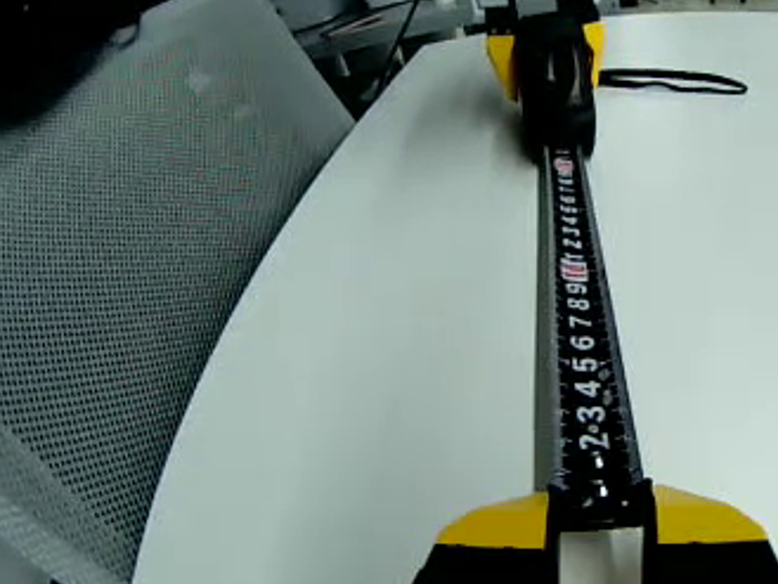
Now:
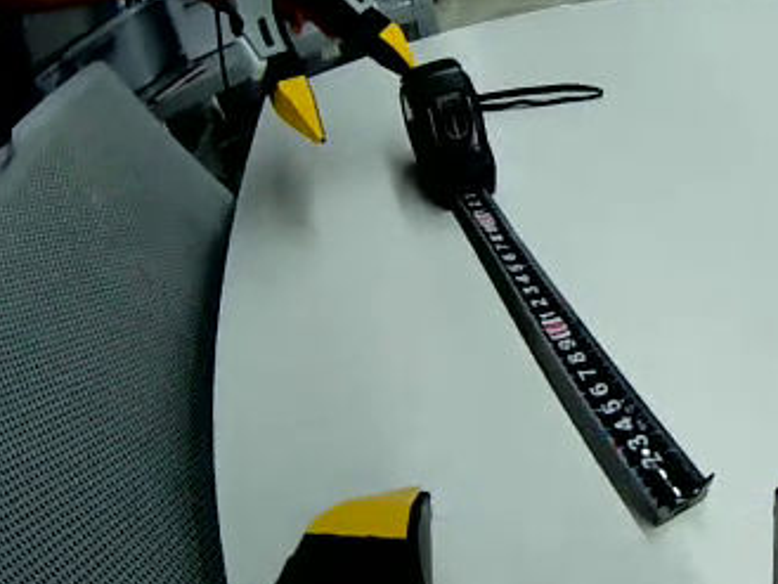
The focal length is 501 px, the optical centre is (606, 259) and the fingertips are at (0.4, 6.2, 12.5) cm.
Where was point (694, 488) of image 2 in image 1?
[629, 500]
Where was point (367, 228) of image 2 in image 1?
[456, 168]
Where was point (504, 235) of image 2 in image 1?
[576, 181]
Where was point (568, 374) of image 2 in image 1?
[557, 317]
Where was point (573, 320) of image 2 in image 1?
[597, 268]
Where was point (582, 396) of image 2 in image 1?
[558, 341]
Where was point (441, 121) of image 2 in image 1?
[538, 60]
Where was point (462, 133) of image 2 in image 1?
[558, 77]
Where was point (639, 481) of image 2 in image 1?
[561, 457]
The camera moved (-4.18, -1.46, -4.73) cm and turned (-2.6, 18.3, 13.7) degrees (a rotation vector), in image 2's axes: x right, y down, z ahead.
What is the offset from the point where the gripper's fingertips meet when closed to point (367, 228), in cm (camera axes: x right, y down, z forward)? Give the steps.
Match in image 1: (456, 168)
Lens distortion: too large to triangulate
Estimated depth ≈ 30.9 cm
Right of the camera ≈ -16.0 cm
Down from the camera ≈ -2.1 cm
From the fingertips = (right, down, depth) − fingertips = (-16.0, -2.1, 30.9) − (0.4, 6.2, 12.5) = (-16.4, -8.3, 18.4) cm
Between the fingers? no
